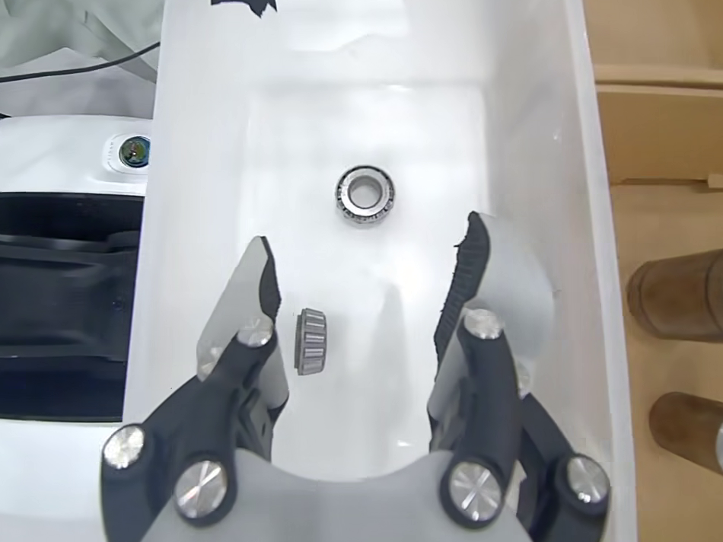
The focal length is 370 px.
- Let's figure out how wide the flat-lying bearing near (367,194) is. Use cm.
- 3.8 centimeters
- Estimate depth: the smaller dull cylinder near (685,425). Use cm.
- 18.7 centimeters
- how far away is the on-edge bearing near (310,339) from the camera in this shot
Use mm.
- 196 millimeters
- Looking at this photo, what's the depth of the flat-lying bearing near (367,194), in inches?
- 9.3 inches
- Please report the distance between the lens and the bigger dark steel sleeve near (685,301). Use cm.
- 18.3 centimeters
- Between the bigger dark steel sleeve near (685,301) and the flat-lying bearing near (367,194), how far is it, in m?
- 0.186 meters
